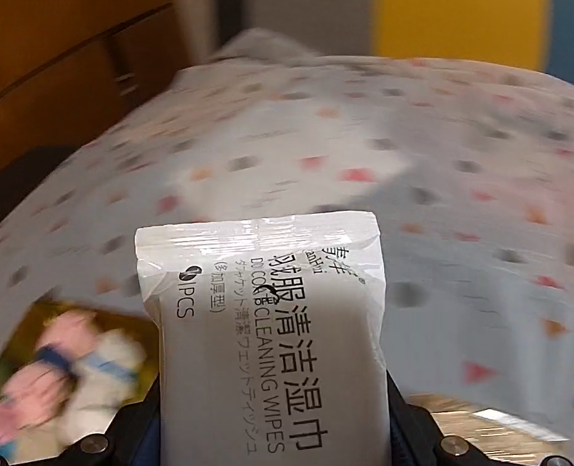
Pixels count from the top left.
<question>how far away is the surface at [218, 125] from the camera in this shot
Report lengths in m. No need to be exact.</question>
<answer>Roughly 0.59 metres.</answer>
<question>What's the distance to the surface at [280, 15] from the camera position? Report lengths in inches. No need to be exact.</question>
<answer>Around 34 inches.</answer>
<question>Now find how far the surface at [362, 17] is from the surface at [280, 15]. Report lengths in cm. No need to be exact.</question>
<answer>~22 centimetres</answer>
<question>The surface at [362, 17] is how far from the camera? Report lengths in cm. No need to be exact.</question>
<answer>It's about 77 centimetres away.</answer>
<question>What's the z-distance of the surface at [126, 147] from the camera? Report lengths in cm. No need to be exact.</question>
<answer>Around 70 centimetres.</answer>
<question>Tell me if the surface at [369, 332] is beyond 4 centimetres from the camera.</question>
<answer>Yes.</answer>
